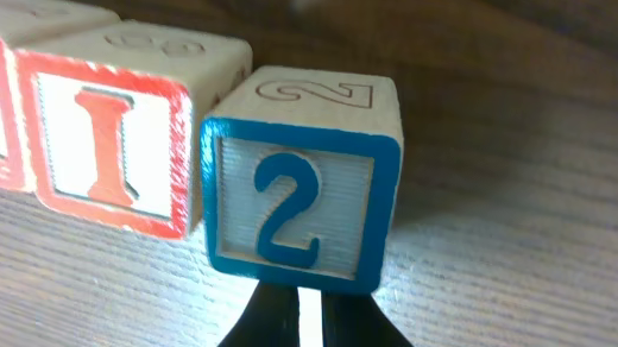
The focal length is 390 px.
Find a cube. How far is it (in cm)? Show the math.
Pixel: (303, 131)
Opposite edges: (202, 168), (396, 188)
Span in pixels = √((396 − 202)² + (188 − 168)²) = 195 px
Actual span ≈ 2.9 cm
Depth = focal length × actual span / span in pixels = 390 × 2.9 / 195 = 5.8 cm
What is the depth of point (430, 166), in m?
0.085
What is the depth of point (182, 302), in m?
0.117
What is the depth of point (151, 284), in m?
0.116
